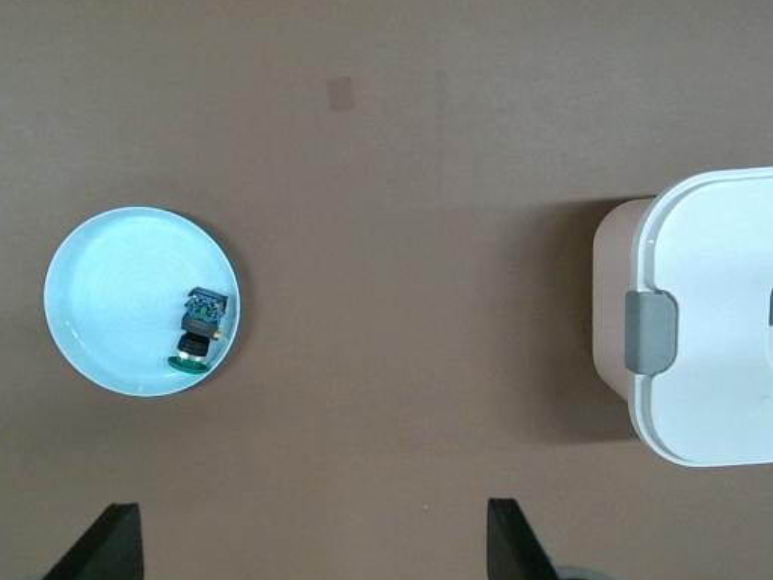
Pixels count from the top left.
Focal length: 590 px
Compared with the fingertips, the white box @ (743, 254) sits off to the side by 302 millimetres to the right.
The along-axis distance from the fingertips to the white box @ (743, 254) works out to 279 millimetres.
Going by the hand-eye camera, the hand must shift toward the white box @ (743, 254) up.
